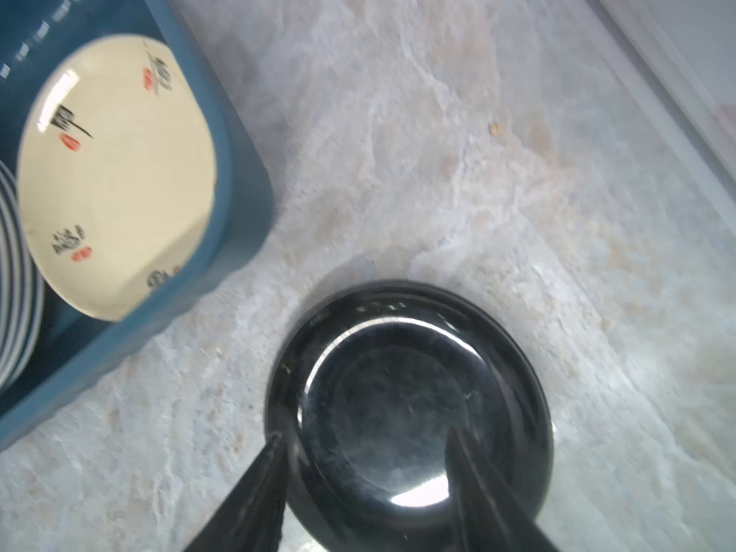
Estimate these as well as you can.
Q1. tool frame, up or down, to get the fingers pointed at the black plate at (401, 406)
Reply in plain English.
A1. Move down.

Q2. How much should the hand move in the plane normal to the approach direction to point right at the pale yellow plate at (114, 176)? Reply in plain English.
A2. Move 16.5 cm left and 5.2 cm up.

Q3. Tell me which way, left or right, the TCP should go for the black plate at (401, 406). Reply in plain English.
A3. Hmm, right.

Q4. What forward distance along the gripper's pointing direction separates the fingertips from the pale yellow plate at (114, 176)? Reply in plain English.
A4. 14.4 cm from the fingertips.

